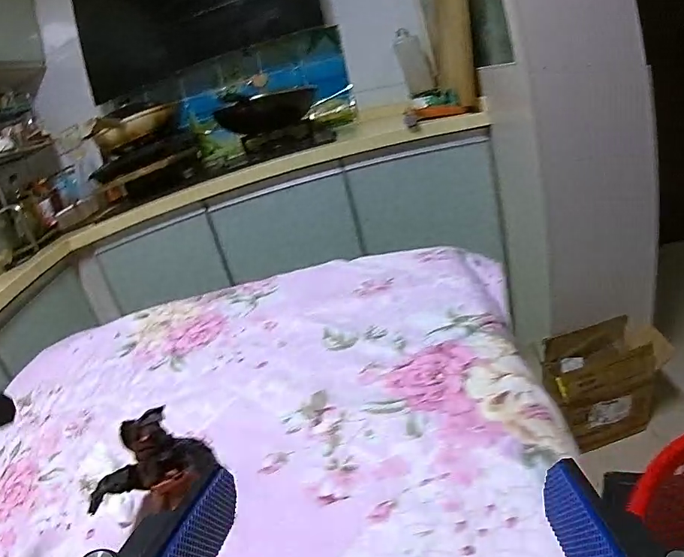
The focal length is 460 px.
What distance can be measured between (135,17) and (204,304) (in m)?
1.319

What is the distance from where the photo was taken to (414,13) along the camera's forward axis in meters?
1.467

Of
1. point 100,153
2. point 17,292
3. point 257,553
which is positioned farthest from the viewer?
point 100,153

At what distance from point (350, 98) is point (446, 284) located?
1.289m

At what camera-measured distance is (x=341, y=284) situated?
1.730 ft

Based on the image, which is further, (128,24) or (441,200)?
(128,24)

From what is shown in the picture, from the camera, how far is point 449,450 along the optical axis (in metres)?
0.254

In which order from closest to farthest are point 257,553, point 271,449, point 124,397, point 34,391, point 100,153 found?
point 257,553
point 271,449
point 124,397
point 34,391
point 100,153

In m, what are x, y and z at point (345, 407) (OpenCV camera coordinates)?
(0.001, 0.091, 0.318)

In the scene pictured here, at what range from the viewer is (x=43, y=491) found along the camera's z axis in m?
0.320

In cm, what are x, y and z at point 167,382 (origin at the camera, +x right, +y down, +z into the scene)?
(-17.6, 9.8, 43.0)

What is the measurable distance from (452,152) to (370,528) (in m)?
1.046

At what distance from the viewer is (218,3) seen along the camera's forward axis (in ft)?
4.345

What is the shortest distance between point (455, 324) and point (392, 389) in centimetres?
10.4

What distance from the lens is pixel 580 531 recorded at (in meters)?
0.082

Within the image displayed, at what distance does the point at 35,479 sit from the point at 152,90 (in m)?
1.527

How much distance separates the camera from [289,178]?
3.746 ft

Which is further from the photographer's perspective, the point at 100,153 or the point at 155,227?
the point at 100,153

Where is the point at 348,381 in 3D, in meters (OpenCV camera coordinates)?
(0.004, 0.078, 0.348)

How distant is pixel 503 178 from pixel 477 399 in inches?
36.86

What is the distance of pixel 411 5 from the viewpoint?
145.4cm

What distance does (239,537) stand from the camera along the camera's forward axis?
24.2 centimetres

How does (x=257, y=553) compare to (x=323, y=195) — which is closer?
(x=257, y=553)
